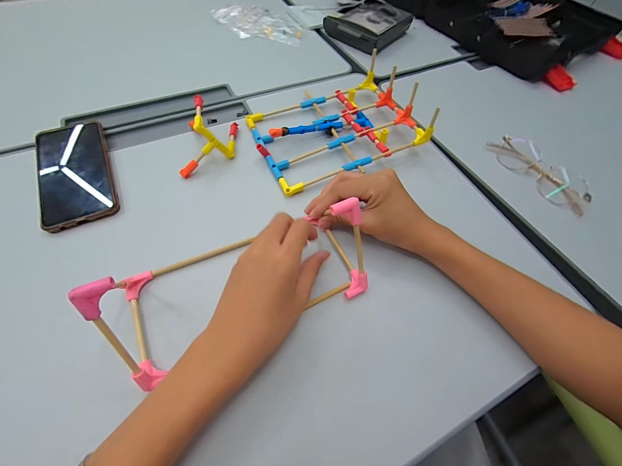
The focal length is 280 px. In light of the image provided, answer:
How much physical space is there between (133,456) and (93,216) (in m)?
0.25

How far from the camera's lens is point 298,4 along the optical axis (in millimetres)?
633

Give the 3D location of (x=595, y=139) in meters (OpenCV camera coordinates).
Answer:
(0.522, -0.171, 0.507)

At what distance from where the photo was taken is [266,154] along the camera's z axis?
37.2 centimetres

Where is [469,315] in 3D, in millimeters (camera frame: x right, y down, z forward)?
(162, 84, 281)

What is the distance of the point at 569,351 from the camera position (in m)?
0.24

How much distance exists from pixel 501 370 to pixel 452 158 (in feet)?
0.91

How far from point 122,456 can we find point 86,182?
0.29 m

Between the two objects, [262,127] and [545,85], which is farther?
[545,85]

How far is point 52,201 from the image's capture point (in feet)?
0.98

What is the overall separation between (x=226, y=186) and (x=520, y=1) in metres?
0.88

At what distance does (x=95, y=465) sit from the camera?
170 millimetres

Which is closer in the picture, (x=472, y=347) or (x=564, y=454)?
(x=472, y=347)

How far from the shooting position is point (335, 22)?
547mm

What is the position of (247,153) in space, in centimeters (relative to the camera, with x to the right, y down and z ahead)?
(-8.8, -11.0, 38.0)

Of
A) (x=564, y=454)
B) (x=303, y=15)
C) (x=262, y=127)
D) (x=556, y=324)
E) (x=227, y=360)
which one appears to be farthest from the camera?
(x=564, y=454)

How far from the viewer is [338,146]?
0.39 meters

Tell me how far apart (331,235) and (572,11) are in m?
0.87

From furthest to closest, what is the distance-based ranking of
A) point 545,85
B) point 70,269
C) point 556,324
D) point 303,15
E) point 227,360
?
point 303,15 > point 545,85 > point 70,269 > point 556,324 > point 227,360

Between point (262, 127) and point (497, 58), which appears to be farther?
point (497, 58)

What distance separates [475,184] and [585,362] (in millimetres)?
231

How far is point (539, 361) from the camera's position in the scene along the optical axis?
261 millimetres

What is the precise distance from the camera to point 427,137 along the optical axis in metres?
0.37
